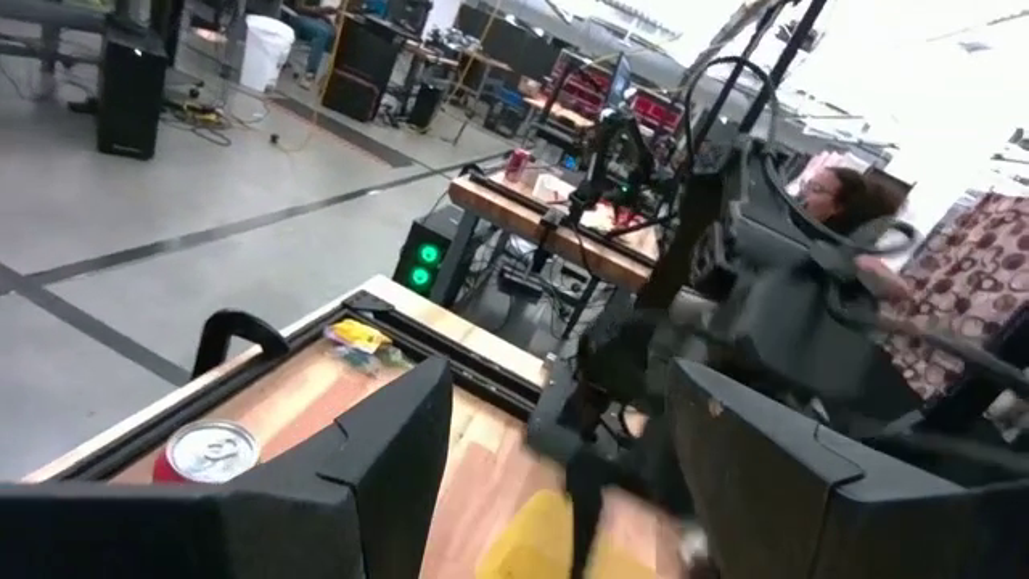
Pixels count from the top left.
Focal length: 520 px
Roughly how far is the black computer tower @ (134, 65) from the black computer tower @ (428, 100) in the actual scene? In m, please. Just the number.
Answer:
3.214
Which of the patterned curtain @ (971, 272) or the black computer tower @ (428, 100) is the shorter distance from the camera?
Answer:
patterned curtain
